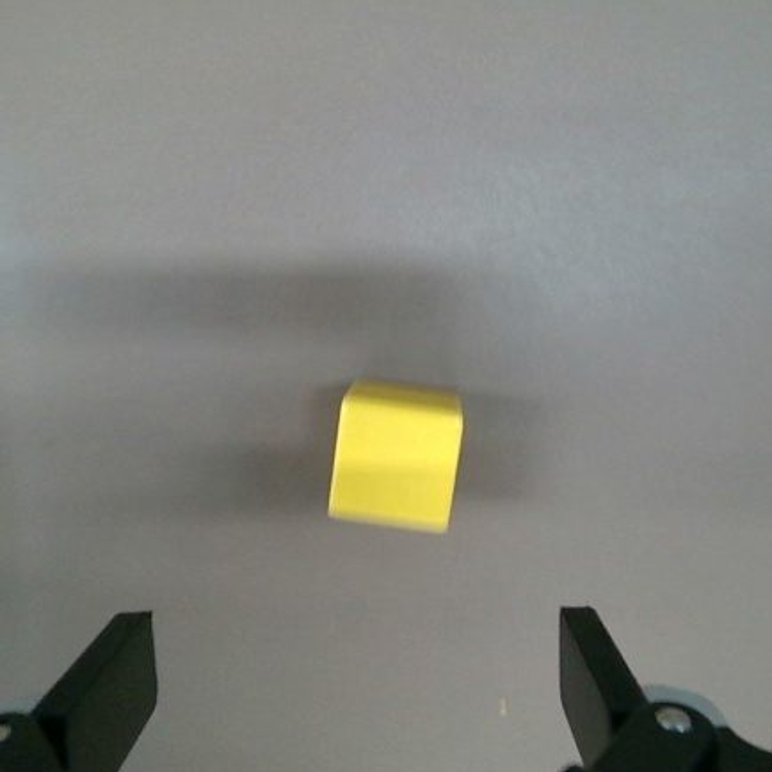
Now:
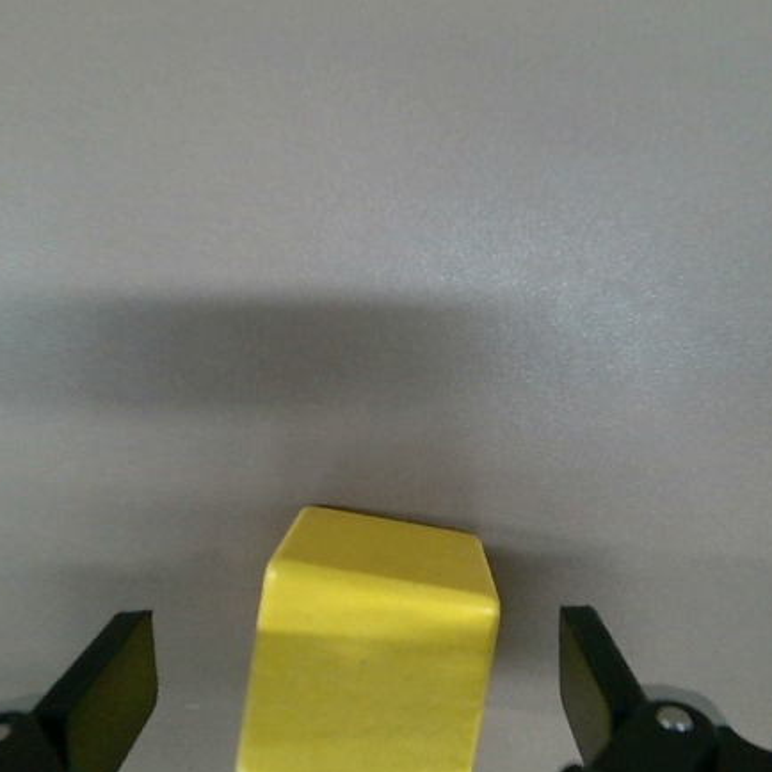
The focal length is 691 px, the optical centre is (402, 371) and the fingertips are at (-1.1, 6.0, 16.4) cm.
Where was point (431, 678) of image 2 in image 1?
[428, 458]
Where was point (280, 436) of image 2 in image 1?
[328, 345]
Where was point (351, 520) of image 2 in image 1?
[384, 382]
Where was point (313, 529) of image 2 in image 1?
[365, 386]
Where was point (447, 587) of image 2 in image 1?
[437, 413]
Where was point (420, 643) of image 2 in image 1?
[423, 441]
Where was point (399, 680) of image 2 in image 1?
[412, 460]
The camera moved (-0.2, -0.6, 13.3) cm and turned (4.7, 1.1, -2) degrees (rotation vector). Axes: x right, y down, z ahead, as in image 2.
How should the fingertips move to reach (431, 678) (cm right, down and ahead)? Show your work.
Match in image 1: (428, 458)
Lens distortion: small
Corrected for the turn = (428, 458) rotated by (-4.7, -1.1, 2) degrees = (411, 517)
Disparity in y = 517 - 678 = -161 px
Pixels from centre = 517 - 371 = 146 px
Depth = (focal length * move down - pixels from centre * move ahead) / disparity = (691 * (-0.6) - 146 * 13.3) / (-161) = (-414.6 - 1941.8) / (-161) = -2356.4 / (-161) = 14.6 cm
Right of the camera = (x - centre x) * depth / focal length = (431 - 402) * 14.6 / 691 = 0.6 cm
Down from the camera = (y - centre y) * depth / focal length = (678 - 371) * 14.6 / 691 = 6.5 cm
From the fingertips = (right, down, depth) - fingertips = (0.6, 6.5, 14.6) - (-1.1, 6.0, 16.4) = (1.7, 0.5, -1.8) cm
Between the fingers? yes
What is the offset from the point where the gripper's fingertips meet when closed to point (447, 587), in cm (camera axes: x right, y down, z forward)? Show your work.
Match in image 1: (437, 413)
Lens distortion: small
Corrected for the turn = (437, 413) rotated by (-4.7, -1.1, 2) degrees = (421, 471)
Disparity in y = 471 - 587 = -116 px
Pixels from centre = 471 - 371 = 100 px
Depth = (focal length * move down - pixels from centre * move ahead) / disparity = (691 * (-0.6) - 100 * 13.3) / (-116) = (-414.6 - 1330) / (-116) = -1744.6 / (-116) = 15.0 cm
Right of the camera = (x - centre x) * depth / focal length = (447 - 402) * 15.0 / 691 = 1.0 cm
Down from the camera = (y - centre y) * depth / focal length = (587 - 371) * 15.0 / 691 = 4.7 cm
From the fingertips = (right, down, depth) - fingertips = (1.0, 4.7, 15.0) - (-1.1, 6.0, 16.4) = (2.1, -1.3, -1.4) cm
Between the fingers? maybe
